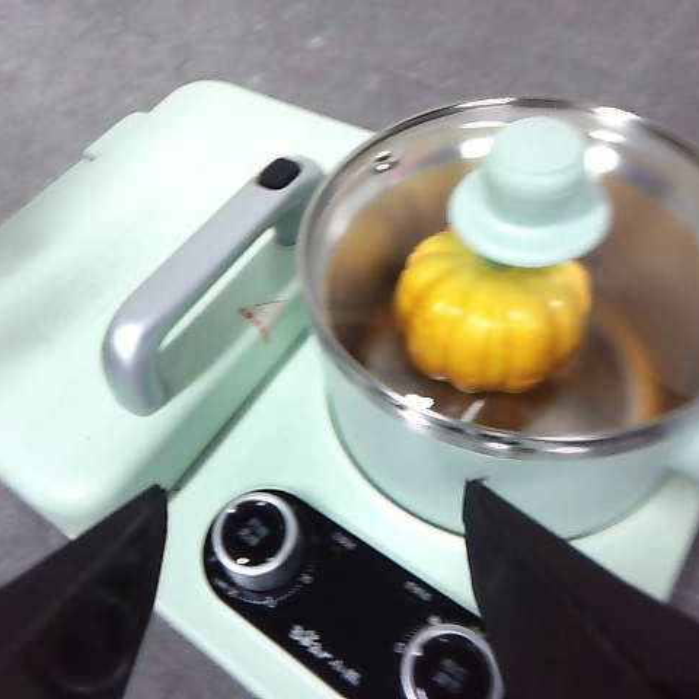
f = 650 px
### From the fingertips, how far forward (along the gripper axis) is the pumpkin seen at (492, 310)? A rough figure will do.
Counting only the direction the gripper points, the pumpkin seen at (492, 310) is ahead of the jaw tips by 15 cm.

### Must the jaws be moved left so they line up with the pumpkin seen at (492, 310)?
No.

